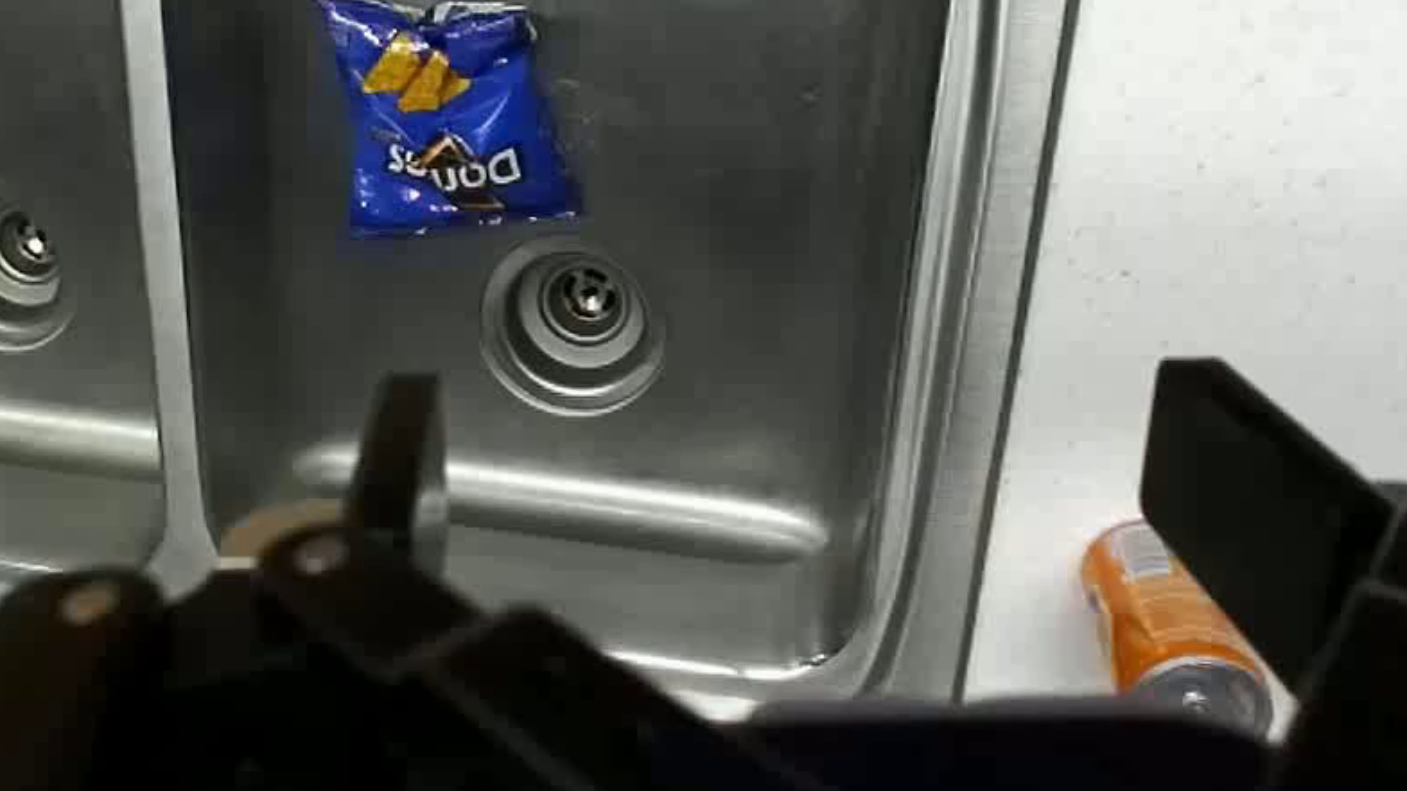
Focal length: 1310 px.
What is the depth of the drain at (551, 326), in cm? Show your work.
Physical size: about 10.8 cm
Endpoints: (483, 326), (661, 326)
Size in the image = 661 - 483 = 178 px
Depth = focal length * physical size / size in the image = 1310 * 10.8 / 178 = 79.5 cm
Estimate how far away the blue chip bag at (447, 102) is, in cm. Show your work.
Physical size: about 11.7 cm
Endpoints: (433, 8), (466, 222)
Size in the image = sqrt((466 - 433)^2 + (222 - 8)^2) = 217 px
Depth = focal length * physical size / size in the image = 1310 * 11.7 / 217 = 70.6 cm
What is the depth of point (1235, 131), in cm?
54.0
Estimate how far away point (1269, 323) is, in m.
0.564
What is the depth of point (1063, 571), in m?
0.623
